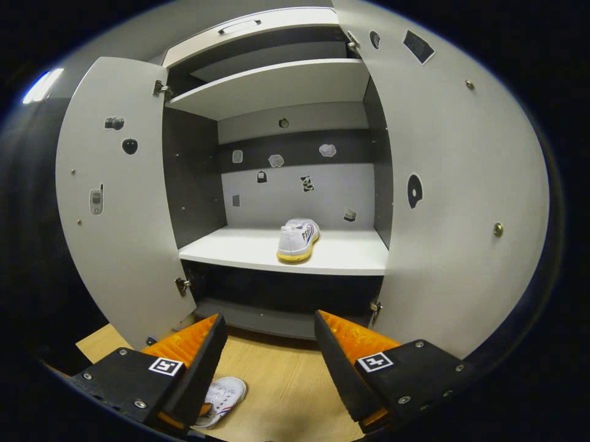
**Question:** Distance of the point at (185, 301) from the lens?
**Answer:** 45.1 centimetres

**Question:** Find the depth of the point at (248, 317).
**Answer:** 47.4 centimetres

**Question:** hey which is further back, the point at (402, 345) or the point at (304, 331)
**Answer:** the point at (304, 331)

**Question:** How far from the camera would you say the point at (301, 266) is?
**Answer:** 35.3 centimetres

**Question:** How distant is the point at (248, 317) from the point at (301, 266)?
**Answer:** 27.7 centimetres

**Question:** The point at (261, 149) is how far from the camera?
**Answer:** 57.9 centimetres

